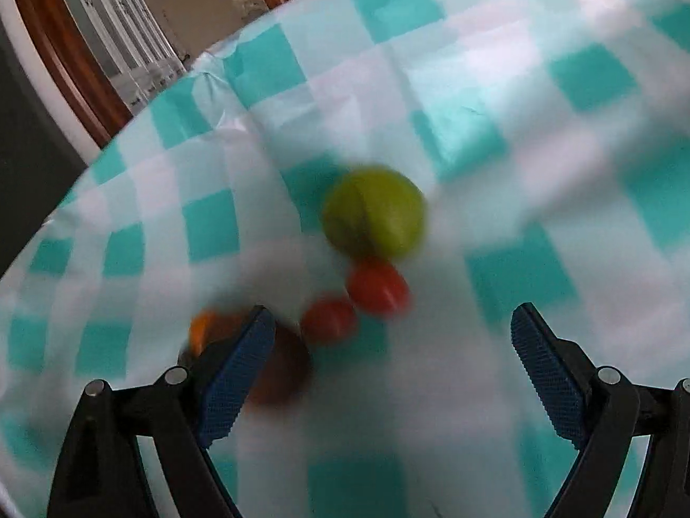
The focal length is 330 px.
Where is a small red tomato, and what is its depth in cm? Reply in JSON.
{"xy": [376, 287], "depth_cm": 18.4}
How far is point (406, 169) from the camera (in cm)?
23.3
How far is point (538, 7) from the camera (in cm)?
19.1
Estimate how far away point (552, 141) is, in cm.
19.7
